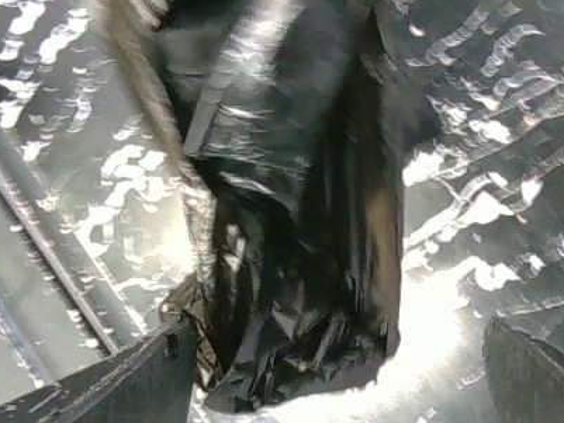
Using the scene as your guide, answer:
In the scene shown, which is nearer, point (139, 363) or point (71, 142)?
point (139, 363)

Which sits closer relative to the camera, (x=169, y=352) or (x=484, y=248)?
(x=169, y=352)

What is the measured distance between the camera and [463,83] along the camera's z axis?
345mm

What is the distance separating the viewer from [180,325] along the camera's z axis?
0.453 ft

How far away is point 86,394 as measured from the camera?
3.68 inches

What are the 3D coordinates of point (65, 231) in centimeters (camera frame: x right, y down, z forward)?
(-17.1, 1.7, 46.0)

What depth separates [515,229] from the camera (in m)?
0.330

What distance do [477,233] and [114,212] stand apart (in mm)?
271

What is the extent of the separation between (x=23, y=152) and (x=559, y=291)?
1.372ft

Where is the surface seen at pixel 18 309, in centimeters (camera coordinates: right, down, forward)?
(-21.4, 8.2, 47.2)

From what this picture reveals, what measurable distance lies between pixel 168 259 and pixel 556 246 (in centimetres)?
27.3

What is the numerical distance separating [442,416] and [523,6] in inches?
10.44

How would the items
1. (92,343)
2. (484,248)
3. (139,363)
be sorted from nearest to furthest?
(139,363) < (484,248) < (92,343)

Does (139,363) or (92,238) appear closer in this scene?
(139,363)

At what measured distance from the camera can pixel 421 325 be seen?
351mm

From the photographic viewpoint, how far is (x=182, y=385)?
0.441ft

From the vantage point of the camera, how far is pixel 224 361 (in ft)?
0.416

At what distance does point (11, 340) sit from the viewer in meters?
0.472

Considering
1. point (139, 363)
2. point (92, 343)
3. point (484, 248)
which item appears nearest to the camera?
point (139, 363)

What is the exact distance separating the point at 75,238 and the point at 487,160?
0.318m

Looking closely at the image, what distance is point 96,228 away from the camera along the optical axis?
0.447 meters

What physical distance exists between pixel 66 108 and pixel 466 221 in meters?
0.317

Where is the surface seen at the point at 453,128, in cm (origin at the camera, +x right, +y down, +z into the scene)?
(10.9, -5.3, 34.6)
